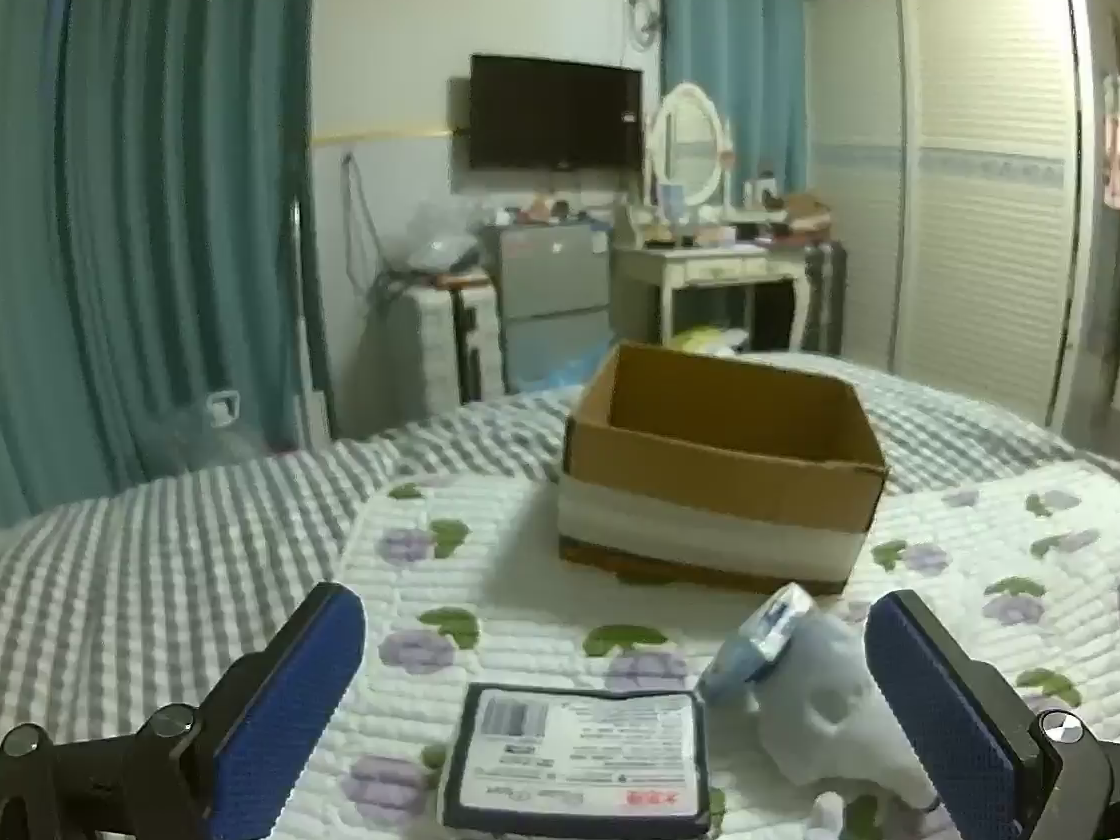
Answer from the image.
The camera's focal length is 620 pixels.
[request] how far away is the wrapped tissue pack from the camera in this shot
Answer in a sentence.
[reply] The picture puts the wrapped tissue pack at a depth of 226 mm.
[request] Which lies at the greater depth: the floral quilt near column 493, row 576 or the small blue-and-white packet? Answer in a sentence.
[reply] Between the floral quilt and the small blue-and-white packet, the object deeper in the scene is the floral quilt.
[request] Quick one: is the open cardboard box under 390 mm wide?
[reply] Yes.
